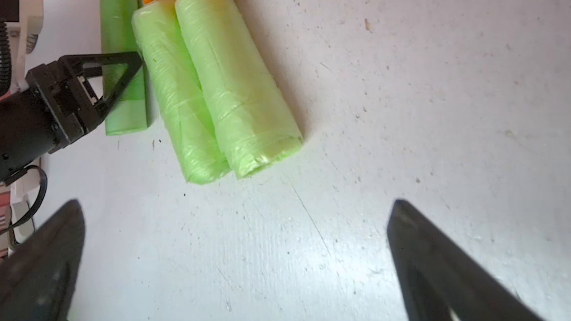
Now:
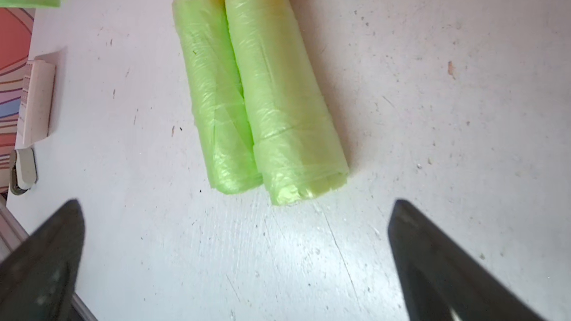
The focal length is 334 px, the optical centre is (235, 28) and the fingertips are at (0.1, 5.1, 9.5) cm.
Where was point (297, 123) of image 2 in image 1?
[246, 99]
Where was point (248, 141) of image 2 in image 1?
[210, 128]
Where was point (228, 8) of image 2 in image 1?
[178, 14]
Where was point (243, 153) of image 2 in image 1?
[208, 140]
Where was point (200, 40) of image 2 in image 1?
[158, 48]
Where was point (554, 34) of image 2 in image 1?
out of view
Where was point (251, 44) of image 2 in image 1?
[200, 40]
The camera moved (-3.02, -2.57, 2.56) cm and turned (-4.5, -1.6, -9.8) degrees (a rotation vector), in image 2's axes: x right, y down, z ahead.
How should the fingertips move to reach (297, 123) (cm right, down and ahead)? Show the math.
In image 1: (246, 99)
Lens distortion: small
Without the rotation = (246, 99) rotated by (4.5, 1.6, 9.8) degrees = (245, 74)
Disparity in x = 245 − 297 = -52 px
Pixels from centre = 245 − 235 = 10 px
Depth = (focal length × move right − pixels from centre × move ahead) / disparity = (334 × (-3.02) − 10 × 2.56) / (-52) = (-1008.68 − 25.6) / (-52) = -1034.28 / (-52) = 19.9 cm
Right of the camera ≈ 3.7 cm
Down from the camera ≈ 5.3 cm
From the fingertips = (right, down, depth) − fingertips = (3.7, 5.3, 19.9) − (0.1, 5.1, 9.5) = (3.6, 0.2, 10.4) cm
Between the fingers? no
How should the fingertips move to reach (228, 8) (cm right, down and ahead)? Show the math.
In image 1: (178, 14)
Lens distortion: small
Without the rotation = (178, 14) rotated by (4.5, 1.6, 9.8) degrees = (193, -21)
Disparity in x = 193 − 228 = -35 px
Pixels from centre = 193 − 235 = -42 px
Depth = (focal length × move right − pixels from centre × move ahead) / disparity = (334 × (-3.02) − (-42) × 2.56) / (-35) = (-1008.68 − (-107.52)) / (-35) = -901.16 / (-35) = 25.7 cm
Right of the camera = (x − centre x) × depth / focal length = (228 − 235) × 25.7 / 334 = -0.5 cm
Down from the camera = (y − centre y) × depth / focal length = (8 − 28) × 25.7 / 334 = -1.5 cm
From the fingertips = (right, down, depth) − fingertips = (-0.5, -1.5, 25.7) − (0.1, 5.1, 9.5) = (-0.6, -6.6, 16.2) cm
Between the fingers? no
